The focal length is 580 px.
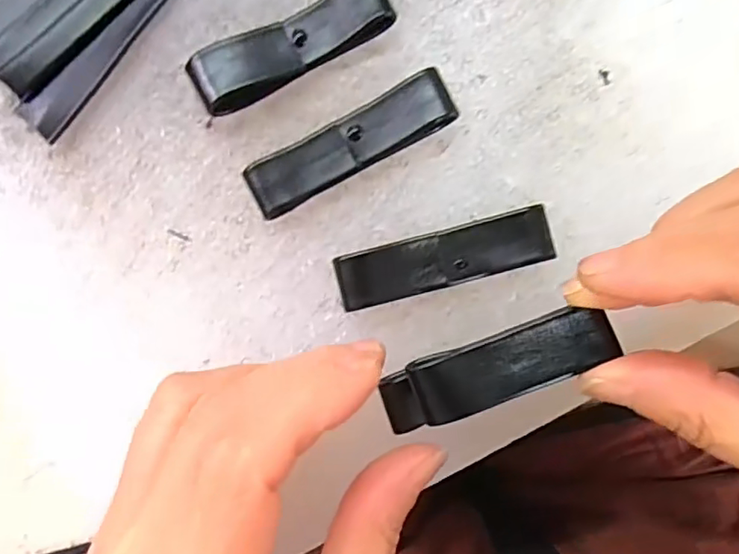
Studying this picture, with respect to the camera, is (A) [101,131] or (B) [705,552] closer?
(A) [101,131]

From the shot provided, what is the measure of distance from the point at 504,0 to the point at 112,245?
0.141 m

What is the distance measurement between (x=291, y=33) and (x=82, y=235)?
0.291 feet

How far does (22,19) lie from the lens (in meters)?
0.178

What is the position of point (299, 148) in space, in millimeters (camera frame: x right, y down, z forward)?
(-21, -38, 172)

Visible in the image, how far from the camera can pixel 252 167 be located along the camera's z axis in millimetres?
172

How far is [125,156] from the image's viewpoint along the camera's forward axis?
0.180 m

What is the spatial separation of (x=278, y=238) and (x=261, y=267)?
0.010m

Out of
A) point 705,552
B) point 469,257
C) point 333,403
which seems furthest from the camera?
point 705,552

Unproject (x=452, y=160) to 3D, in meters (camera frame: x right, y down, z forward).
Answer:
(0.025, -0.035, 0.176)

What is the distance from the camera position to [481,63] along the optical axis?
0.579 feet

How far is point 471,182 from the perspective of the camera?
176mm

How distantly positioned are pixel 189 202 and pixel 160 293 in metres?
0.029

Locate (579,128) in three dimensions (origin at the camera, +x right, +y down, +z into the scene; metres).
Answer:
(0.063, -0.045, 0.175)

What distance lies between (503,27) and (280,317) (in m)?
0.111

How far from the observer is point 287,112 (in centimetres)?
17.9

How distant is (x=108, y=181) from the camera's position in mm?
181

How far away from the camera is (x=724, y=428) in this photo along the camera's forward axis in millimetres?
133

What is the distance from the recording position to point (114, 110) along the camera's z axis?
0.588ft

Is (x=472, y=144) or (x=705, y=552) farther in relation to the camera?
(x=705, y=552)

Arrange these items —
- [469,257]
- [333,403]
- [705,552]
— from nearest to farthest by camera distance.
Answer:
[333,403] < [469,257] < [705,552]

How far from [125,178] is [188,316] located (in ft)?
0.154
